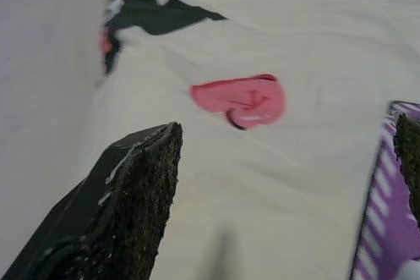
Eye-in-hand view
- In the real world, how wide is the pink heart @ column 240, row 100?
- It's about 64 mm across.
